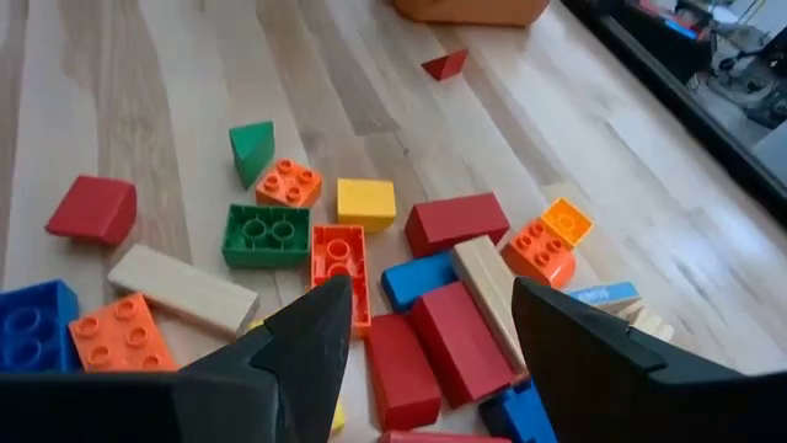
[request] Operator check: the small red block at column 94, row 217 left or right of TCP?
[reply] left
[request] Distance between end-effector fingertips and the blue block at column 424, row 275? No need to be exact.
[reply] 14 cm
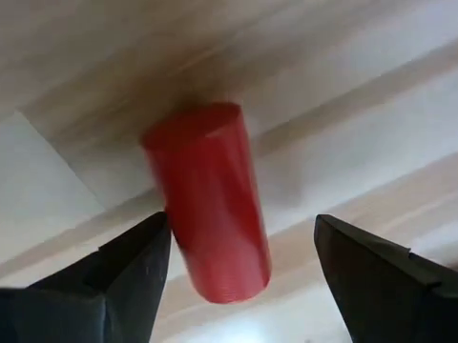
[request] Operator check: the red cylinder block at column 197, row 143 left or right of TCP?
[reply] left
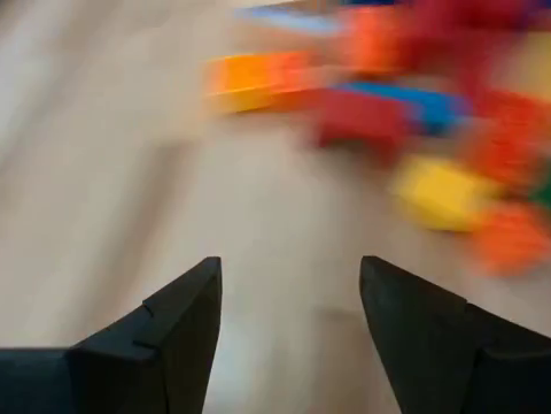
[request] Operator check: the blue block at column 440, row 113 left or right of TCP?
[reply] right
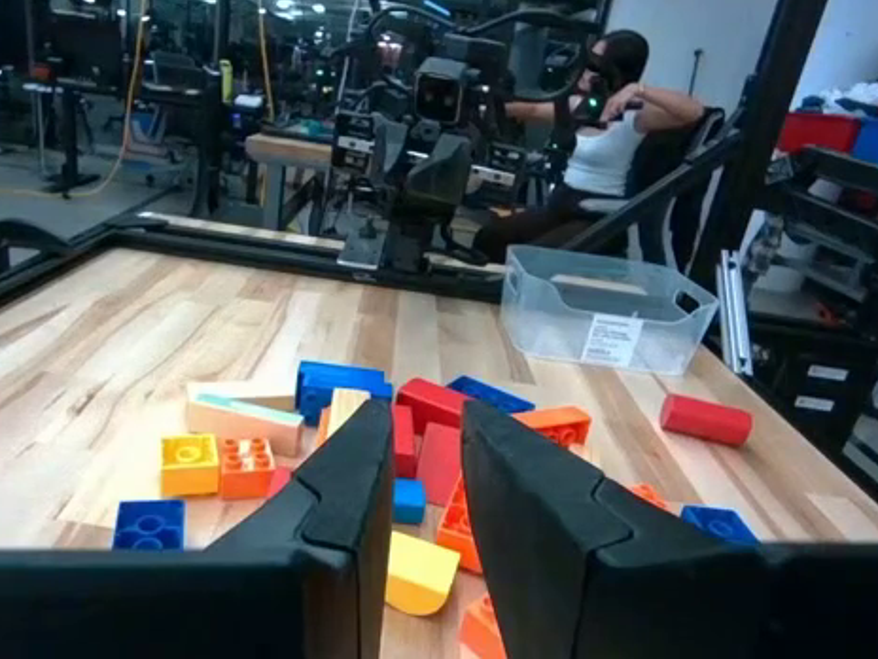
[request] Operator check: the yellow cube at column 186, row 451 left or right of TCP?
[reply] left
